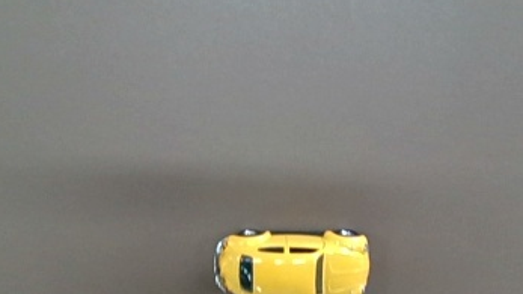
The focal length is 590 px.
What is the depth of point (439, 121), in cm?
40.8
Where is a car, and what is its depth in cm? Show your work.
Pixel: (293, 266)
Edges: (214, 266), (370, 266)
Span in pixels = 370 - 214 = 156 px
Real span ≈ 10.9 cm
Distance = focal length × real span / span in pixels = 590 × 10.9 / 156 = 41.2 cm
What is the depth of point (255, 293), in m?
0.40
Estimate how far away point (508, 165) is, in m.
0.41
